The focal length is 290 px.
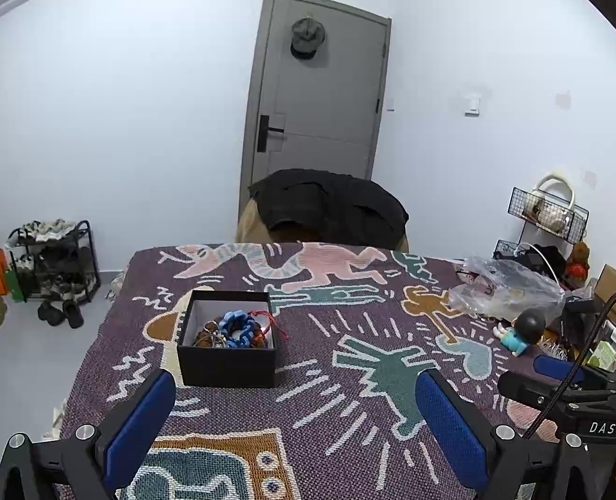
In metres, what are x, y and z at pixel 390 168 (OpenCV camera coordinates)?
(0.523, -0.527, 1.735)

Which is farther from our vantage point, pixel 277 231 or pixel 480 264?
pixel 277 231

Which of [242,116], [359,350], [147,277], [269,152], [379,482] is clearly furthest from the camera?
[269,152]

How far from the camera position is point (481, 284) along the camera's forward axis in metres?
0.540

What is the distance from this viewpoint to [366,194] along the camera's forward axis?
87.1cm

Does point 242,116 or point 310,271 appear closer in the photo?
point 310,271

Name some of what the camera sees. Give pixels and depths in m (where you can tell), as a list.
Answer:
- blue chain bracelet (236, 331)
- clear plastic bag (507, 285)
- black garment (329, 207): 0.841 m
- black jewelry box (227, 359): 0.265 m
- red cord (273, 321)
- patterned cloth (338, 429): 0.251 m

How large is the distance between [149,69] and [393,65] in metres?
1.528

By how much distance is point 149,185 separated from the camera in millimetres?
1545

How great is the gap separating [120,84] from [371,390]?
75.66 inches

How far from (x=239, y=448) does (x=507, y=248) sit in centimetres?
96.0

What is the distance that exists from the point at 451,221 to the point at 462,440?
1.357m

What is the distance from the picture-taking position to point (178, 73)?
4.409ft

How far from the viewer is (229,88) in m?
1.480

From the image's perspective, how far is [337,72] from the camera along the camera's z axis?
1607mm

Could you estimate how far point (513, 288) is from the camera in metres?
0.500

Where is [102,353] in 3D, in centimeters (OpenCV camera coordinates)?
(-25.0, 11.8, 26.6)

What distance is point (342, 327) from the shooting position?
422 mm
